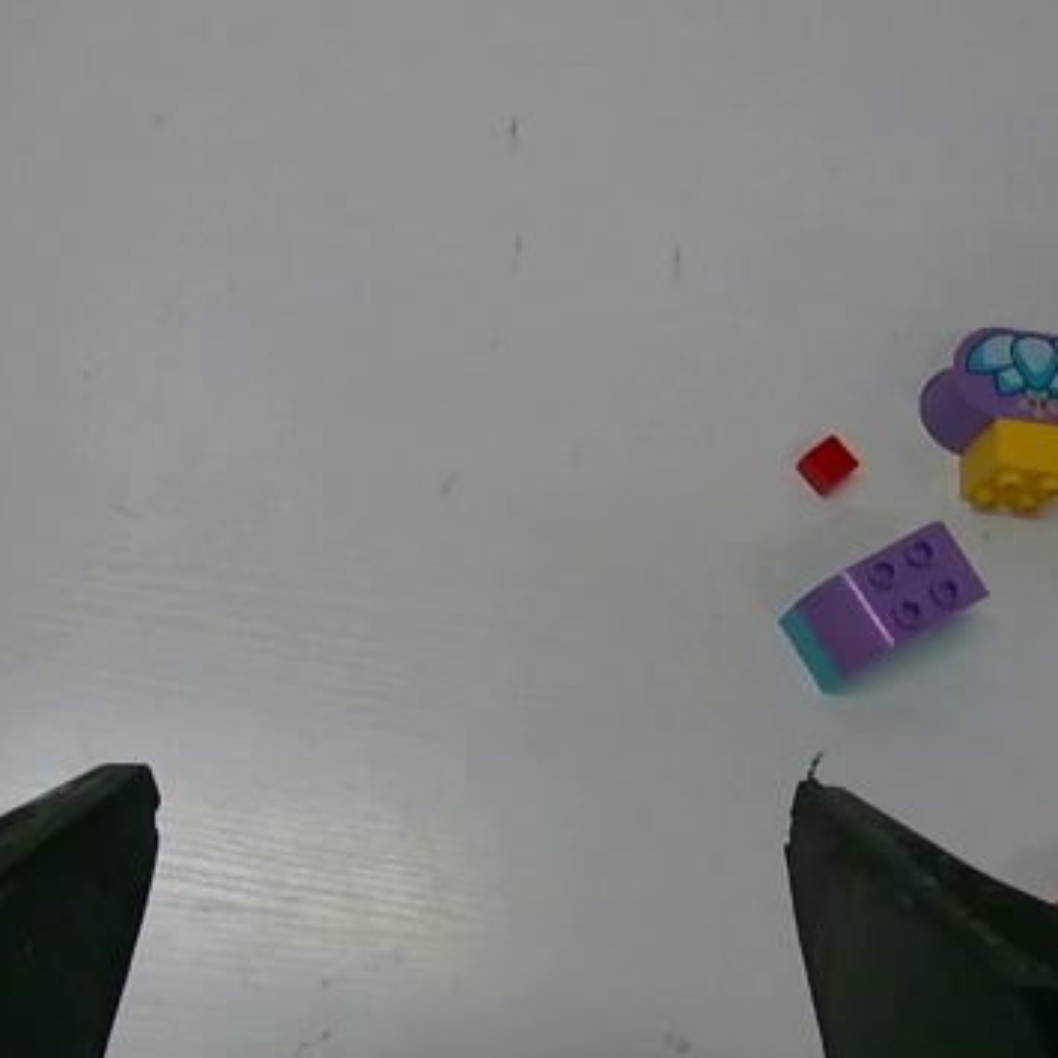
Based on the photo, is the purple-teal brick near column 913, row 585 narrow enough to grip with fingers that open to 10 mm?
No
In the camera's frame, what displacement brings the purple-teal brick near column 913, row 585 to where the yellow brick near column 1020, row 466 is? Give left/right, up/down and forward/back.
Right by 47 mm; up by 45 mm; forward by 24 mm
